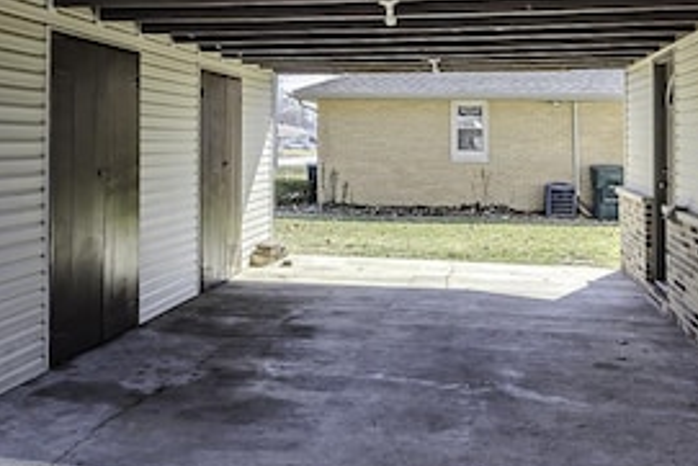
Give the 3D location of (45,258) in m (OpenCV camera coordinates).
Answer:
(-1.85, 0.16, 5.35)

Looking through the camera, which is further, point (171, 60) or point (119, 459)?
point (171, 60)

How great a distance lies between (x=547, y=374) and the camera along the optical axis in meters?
5.84

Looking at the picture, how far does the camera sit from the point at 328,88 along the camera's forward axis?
1808 centimetres

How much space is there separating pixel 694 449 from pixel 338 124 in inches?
576

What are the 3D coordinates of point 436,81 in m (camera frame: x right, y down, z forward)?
(1.63, -2.97, 18.27)

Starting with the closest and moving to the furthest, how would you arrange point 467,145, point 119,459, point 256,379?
point 119,459 → point 256,379 → point 467,145

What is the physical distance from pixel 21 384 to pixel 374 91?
44.9ft

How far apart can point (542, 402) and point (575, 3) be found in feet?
8.44

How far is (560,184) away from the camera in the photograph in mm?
18059

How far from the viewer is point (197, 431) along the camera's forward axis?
435 centimetres

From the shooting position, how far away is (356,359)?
610 cm

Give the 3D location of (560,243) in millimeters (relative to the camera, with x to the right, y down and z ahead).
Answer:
(2941, 142, 13711)

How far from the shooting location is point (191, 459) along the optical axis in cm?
392

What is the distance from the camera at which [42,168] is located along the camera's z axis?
528 centimetres

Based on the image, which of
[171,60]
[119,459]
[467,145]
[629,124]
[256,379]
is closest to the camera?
[119,459]

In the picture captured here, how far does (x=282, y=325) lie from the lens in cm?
723

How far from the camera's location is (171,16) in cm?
637

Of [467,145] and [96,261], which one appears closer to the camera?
[96,261]

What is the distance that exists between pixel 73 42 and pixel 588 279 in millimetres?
6367

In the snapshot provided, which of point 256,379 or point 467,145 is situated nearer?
point 256,379

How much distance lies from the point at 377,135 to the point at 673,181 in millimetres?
10412

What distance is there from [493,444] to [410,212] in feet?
45.7
